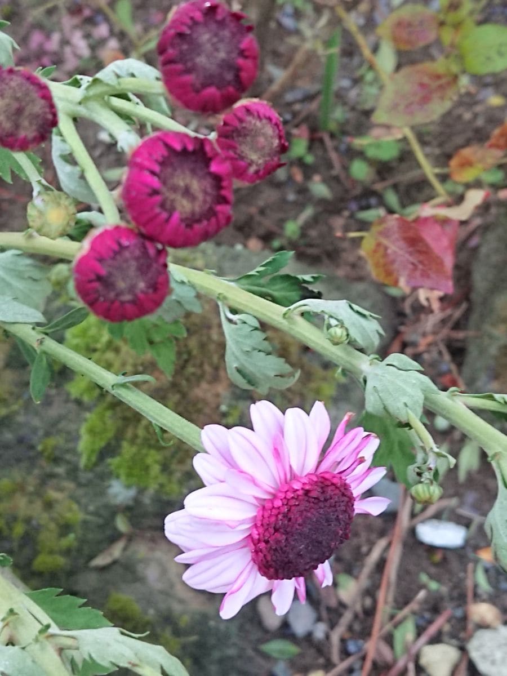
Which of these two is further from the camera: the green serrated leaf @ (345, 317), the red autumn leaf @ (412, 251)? the red autumn leaf
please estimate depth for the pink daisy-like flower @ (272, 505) about 23.7 centimetres
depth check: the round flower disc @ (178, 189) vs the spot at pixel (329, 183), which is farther the spot at pixel (329, 183)
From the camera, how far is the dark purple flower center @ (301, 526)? about 23.5 centimetres
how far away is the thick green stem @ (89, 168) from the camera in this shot about 21.6 centimetres
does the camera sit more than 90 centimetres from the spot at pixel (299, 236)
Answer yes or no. no
